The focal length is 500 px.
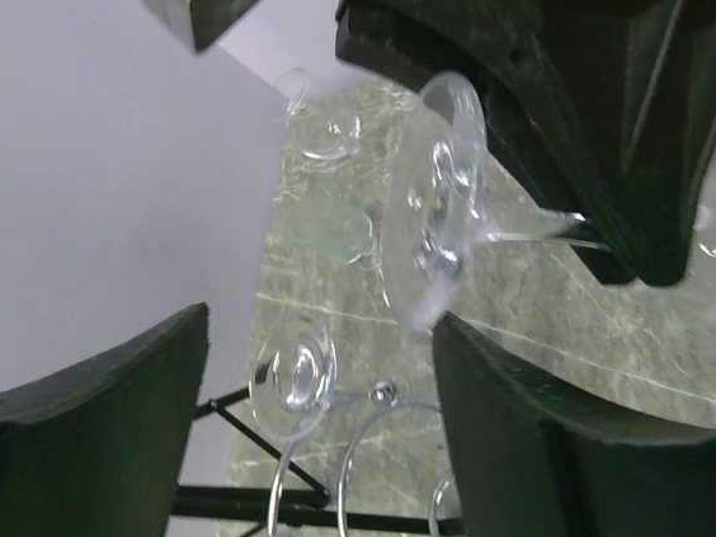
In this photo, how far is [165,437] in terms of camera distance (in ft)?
0.38

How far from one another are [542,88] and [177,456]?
0.13m

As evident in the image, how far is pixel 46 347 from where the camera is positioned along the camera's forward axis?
20.91 inches

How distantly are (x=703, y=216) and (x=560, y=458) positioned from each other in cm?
42.8

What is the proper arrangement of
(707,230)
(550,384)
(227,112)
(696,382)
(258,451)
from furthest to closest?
(227,112) > (258,451) > (707,230) > (696,382) > (550,384)

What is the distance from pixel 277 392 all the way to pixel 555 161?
200 millimetres

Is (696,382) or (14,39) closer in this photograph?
(696,382)

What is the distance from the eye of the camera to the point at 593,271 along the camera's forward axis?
0.16 meters

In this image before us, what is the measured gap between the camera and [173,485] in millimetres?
121

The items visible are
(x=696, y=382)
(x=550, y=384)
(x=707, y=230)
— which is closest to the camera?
(x=550, y=384)

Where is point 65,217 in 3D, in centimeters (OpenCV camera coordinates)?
(-34.1, -5.9, 56.2)

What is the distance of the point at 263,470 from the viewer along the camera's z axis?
62.2 centimetres

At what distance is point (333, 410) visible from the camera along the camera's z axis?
58.4 centimetres

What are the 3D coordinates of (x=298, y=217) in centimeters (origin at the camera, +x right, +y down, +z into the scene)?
(-8.9, -7.6, 74.4)

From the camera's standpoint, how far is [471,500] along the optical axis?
10.9 centimetres

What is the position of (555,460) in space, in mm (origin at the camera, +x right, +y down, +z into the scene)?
(27, 26, 69)

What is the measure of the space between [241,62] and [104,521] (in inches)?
32.60

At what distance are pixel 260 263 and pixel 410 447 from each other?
385 millimetres

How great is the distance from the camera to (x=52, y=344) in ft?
1.76

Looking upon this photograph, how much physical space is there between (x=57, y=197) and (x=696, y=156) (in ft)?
2.00

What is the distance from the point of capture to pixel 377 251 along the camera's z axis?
62.1 cm

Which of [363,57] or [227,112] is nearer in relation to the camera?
[363,57]

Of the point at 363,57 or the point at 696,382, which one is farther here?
the point at 696,382
